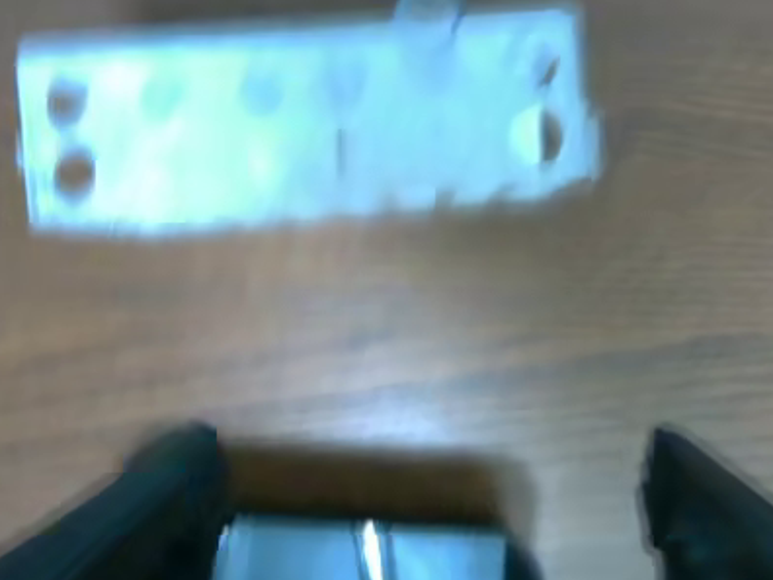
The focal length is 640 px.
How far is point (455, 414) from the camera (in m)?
0.294
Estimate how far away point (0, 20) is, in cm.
29.2
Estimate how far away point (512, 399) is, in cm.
29.5
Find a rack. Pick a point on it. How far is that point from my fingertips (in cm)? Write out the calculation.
Where the fingertips would meet: pixel (434, 464), depth ~ 9.9 cm
Rack: pixel (299, 116), depth ~ 20.5 cm
Ahead = object depth - fingertip depth = 20.5 - 9.9 = 10.6 cm
Right of the fingertips ~ -4.3 cm
Down from the fingertips ~ -7.9 cm
Distance = sqrt(ahead**2 + right**2 + down**2) = sqrt(10.6**2 + (-4.3)**2 + (-7.9)**2) = 13.9 cm
